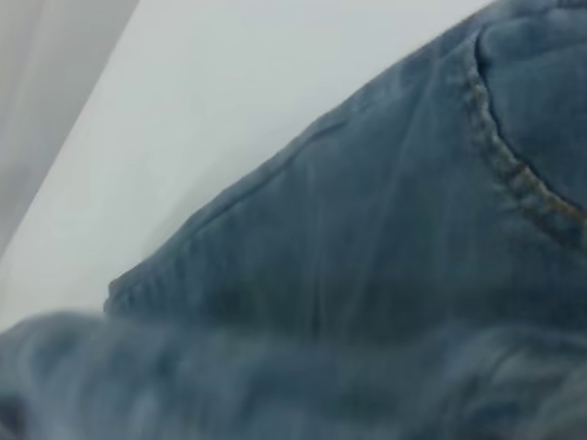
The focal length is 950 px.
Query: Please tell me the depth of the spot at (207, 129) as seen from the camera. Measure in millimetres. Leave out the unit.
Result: 481
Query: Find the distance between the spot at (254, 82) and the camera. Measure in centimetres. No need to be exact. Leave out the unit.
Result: 43
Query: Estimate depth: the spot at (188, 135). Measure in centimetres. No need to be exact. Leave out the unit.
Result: 51
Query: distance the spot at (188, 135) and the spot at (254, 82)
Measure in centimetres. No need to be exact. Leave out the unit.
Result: 8
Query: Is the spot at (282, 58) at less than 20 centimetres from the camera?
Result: No
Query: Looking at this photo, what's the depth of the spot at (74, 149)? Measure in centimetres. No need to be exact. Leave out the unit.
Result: 70
